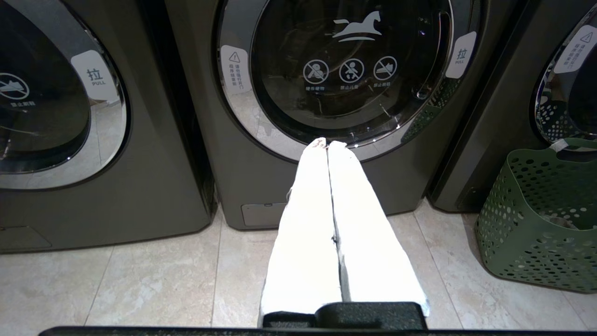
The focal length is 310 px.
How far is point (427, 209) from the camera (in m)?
1.080
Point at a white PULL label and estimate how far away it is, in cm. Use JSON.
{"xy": [233, 55], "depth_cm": 57.5}
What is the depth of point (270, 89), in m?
0.649
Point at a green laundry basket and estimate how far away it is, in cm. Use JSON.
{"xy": [537, 217], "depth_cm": 68.4}
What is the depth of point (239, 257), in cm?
95.0
